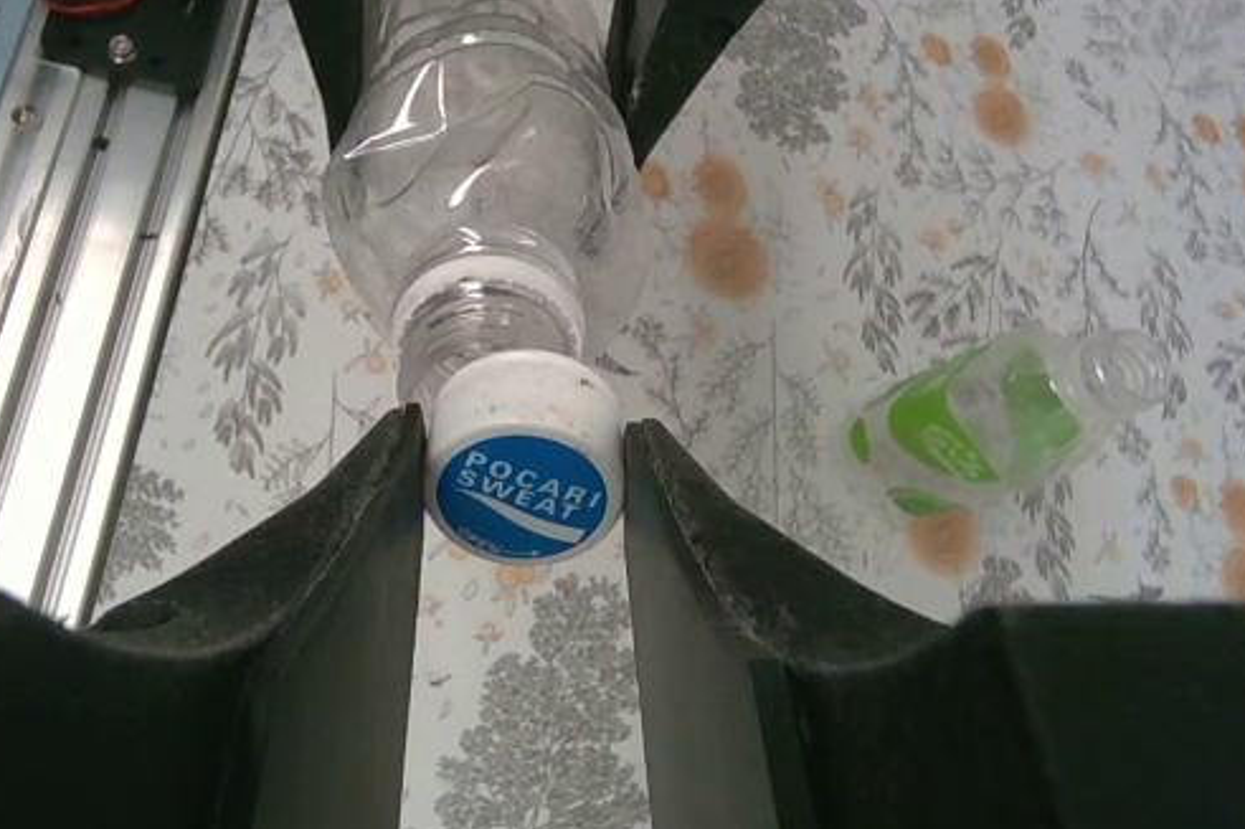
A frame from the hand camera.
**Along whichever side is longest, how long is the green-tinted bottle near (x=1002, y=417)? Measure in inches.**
About 5.2 inches, I think.

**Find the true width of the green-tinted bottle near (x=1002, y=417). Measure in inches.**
About 2.3 inches across.

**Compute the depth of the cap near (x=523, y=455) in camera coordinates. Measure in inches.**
5.3 inches.

